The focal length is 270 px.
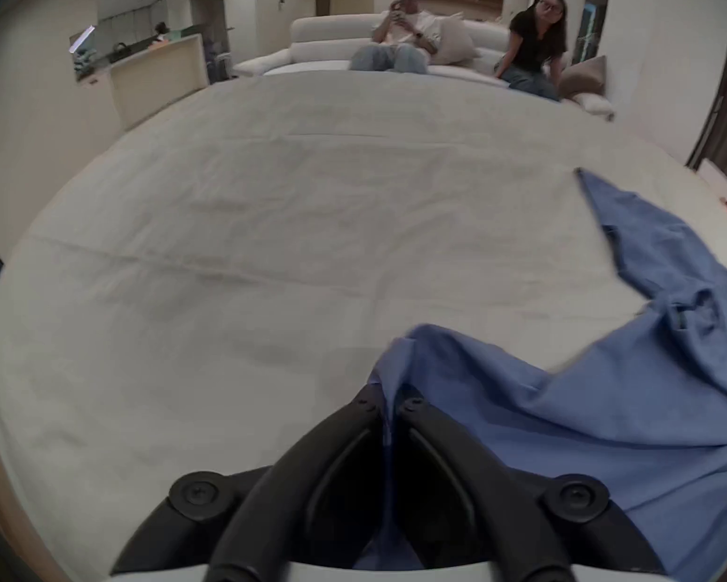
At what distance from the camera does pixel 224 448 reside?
0.10m

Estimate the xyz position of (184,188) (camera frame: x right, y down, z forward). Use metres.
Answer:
(-0.192, -0.103, 0.229)

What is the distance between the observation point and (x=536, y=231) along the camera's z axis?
174mm

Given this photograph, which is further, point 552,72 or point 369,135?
point 552,72

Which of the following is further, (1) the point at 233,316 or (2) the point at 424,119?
(2) the point at 424,119

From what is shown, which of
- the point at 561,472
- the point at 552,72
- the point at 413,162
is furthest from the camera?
the point at 552,72

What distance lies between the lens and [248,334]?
13.6cm

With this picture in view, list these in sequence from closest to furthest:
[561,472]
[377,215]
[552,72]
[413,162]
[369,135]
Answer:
[561,472], [377,215], [413,162], [369,135], [552,72]

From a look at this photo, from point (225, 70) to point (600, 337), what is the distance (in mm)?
5557

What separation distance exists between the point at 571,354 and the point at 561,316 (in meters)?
0.03

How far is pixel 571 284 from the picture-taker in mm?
145

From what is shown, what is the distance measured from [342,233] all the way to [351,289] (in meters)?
0.05

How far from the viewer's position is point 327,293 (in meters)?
0.15

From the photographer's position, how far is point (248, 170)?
236 mm

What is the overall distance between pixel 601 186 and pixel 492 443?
0.30 m

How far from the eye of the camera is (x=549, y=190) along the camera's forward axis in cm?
20.7

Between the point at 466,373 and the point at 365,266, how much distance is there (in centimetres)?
8.5

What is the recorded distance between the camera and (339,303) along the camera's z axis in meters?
0.15

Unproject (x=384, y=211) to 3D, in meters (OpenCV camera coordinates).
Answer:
(0.015, -0.057, 0.188)

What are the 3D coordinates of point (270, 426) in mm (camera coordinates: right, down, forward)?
(-43, 62, 109)

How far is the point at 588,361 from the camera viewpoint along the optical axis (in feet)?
0.43

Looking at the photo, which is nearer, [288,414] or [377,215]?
[288,414]

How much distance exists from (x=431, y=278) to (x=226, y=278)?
12.8 centimetres
